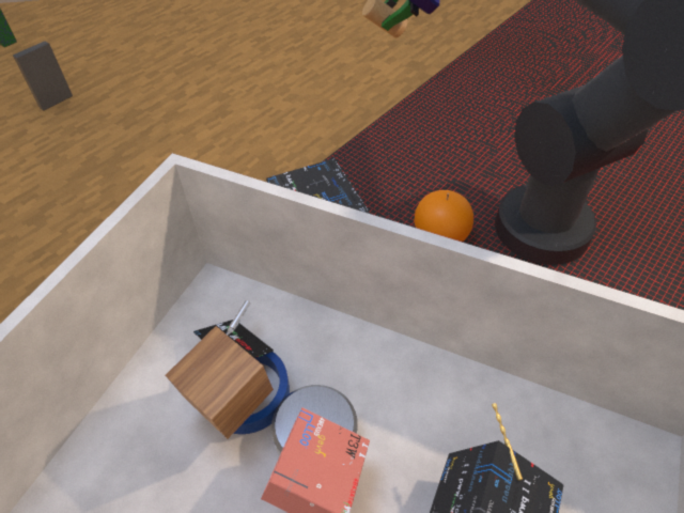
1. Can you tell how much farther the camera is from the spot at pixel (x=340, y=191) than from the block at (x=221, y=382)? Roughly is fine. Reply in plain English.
About 0.23 m further away.
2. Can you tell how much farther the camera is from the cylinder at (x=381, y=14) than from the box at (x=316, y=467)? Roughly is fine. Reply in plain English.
About 0.44 m further away.
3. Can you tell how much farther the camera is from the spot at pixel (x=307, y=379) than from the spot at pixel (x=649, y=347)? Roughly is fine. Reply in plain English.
About 0.12 m further away.
